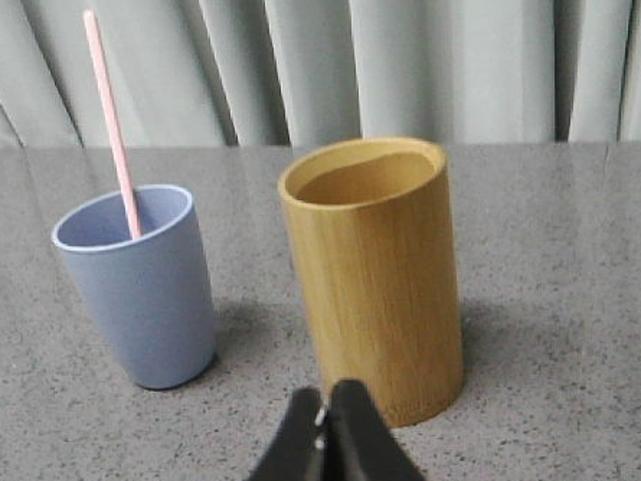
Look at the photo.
Need depth of the point at (x=134, y=131) from the camera. Give it in cm. Format: JSON
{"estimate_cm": 82.7}
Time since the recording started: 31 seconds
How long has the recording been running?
31 seconds
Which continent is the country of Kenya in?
Kenya is in Africa.
How far into the scene is the cup seen at (x=139, y=282), counting from the camera, in cm? Format: JSON
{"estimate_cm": 37.5}
Looking at this photo, what's the depth of the point at (x=199, y=117), in cm? Format: JSON
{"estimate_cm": 79.0}
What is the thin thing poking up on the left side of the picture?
A pink stick or straw
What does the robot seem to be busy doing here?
Handling cups on a table
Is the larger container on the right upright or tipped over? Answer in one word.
Upright
